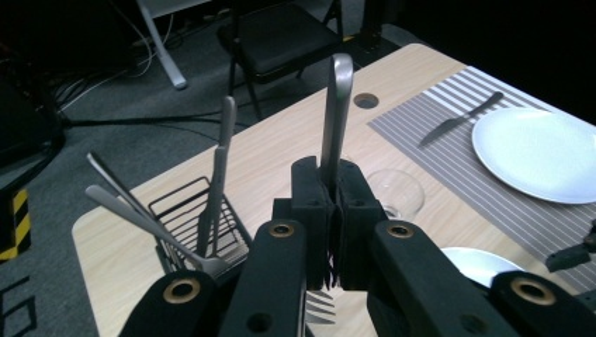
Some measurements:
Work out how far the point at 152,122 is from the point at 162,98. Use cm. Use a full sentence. The 3D distance between the point at 152,122 and the point at 162,98 comes to 19.4 cm.
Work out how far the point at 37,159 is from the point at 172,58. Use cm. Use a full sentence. The 3D distance between the point at 37,159 and the point at 172,58 comes to 95.0 cm.
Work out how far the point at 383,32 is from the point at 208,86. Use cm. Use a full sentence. The 3D distance between the point at 383,32 and the point at 208,86 comes to 112.4 cm.
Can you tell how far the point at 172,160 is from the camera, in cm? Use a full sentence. The point at 172,160 has a depth from the camera of 139.6 cm.
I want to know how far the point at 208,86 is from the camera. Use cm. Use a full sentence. Relative to the camera, the point at 208,86 sits at a depth of 172.9 cm.
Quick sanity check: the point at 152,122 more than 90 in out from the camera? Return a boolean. false
